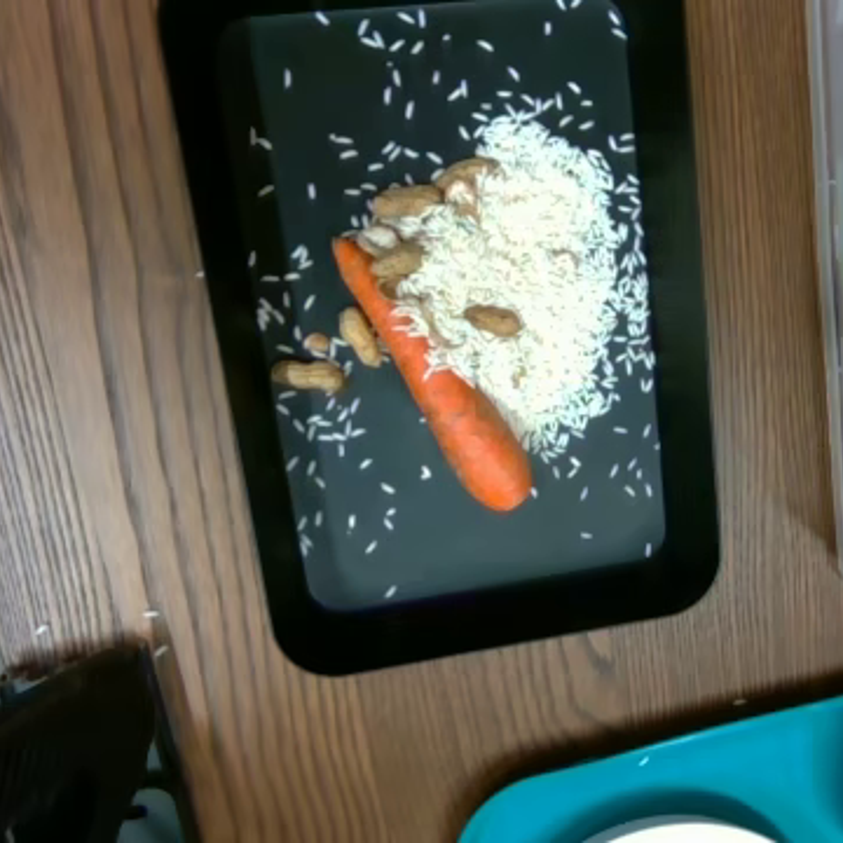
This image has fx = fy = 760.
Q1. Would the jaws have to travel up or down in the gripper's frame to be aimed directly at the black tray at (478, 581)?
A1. down

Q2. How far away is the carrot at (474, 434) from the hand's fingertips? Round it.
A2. 0.22 metres

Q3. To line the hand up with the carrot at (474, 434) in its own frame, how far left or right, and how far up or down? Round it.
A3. left by 0.02 metres; down by 0.07 metres

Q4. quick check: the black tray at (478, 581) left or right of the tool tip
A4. left

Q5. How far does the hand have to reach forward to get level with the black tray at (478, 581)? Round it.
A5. 0.21 metres

